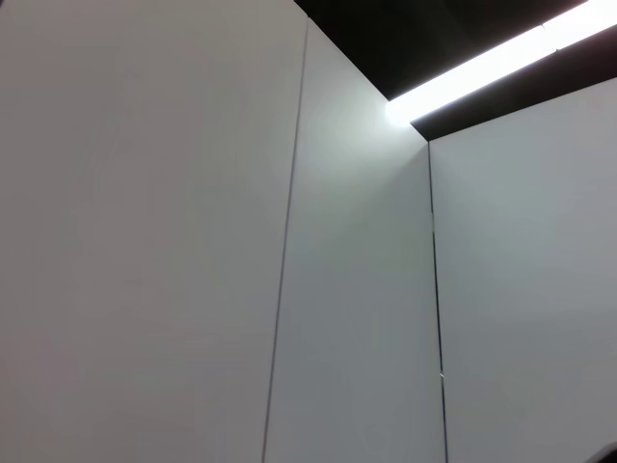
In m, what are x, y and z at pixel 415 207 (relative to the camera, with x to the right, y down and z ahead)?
(0.211, -0.049, 1.099)

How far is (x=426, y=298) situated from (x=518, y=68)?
2.097 meters

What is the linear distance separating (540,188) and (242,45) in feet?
1.847

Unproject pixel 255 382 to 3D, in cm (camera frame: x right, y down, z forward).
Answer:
(-5.0, 16.0, 63.5)

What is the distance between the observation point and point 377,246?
0.939 m

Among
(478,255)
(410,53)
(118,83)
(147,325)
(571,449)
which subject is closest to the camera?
(147,325)

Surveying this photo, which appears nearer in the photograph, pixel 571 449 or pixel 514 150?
pixel 571 449

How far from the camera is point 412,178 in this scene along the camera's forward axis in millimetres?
1131

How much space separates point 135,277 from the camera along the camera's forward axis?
1.820 ft

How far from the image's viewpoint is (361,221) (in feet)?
3.029

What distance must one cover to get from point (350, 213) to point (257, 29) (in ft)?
0.991

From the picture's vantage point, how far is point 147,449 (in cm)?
51.1

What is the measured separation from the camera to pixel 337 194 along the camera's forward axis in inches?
35.06

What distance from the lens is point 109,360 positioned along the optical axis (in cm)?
50.8

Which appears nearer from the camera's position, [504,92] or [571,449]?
[571,449]

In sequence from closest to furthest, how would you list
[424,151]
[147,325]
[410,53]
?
1. [147,325]
2. [424,151]
3. [410,53]

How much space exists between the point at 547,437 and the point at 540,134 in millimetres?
526

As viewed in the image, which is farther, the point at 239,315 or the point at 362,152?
the point at 362,152

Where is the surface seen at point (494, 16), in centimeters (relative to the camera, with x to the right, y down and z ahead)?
(93.4, -105.8, 288.6)

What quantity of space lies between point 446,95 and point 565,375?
2.327 metres

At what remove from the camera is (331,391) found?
73.4cm

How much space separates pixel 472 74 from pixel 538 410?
2.308 m

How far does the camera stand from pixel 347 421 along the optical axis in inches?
29.22
